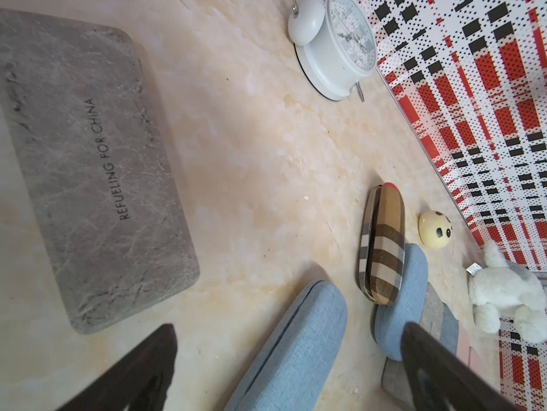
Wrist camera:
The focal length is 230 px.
Can you tell how far the light blue case at pixel column 293, row 357 is from the camera?
Answer: That's 19.1 cm.
which one is more distant the spot at column 546, row 74 or the spot at column 160, row 262
Answer: The spot at column 546, row 74, I'd say.
Tell me how far it is between the light blue case at pixel column 293, row 357 and the spot at column 434, row 386.
Answer: 13.7 cm or so.
For the log: distance between the spot at column 225, row 356 and the spot at column 546, row 74?
Answer: Estimated: 62.3 cm.
